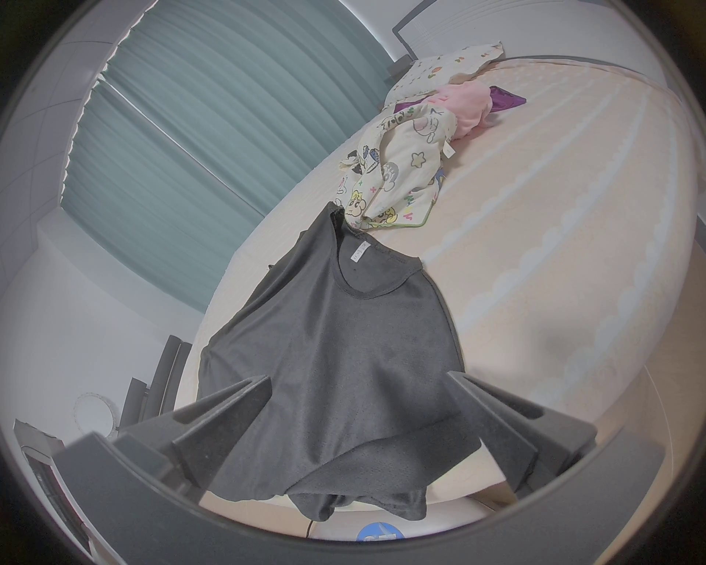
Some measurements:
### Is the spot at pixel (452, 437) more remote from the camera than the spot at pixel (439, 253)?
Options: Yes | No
No

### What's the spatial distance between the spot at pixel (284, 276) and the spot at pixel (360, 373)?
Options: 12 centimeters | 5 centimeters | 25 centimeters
25 centimeters

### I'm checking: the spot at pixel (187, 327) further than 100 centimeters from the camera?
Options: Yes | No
Yes

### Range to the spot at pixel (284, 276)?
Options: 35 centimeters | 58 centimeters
35 centimeters

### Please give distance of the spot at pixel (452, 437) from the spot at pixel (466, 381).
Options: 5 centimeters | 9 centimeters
5 centimeters

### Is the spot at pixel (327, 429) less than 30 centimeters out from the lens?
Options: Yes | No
Yes

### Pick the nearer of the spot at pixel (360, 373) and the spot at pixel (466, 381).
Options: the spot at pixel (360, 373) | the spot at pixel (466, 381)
the spot at pixel (466, 381)

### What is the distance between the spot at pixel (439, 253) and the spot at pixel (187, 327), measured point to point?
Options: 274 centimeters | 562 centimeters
274 centimeters

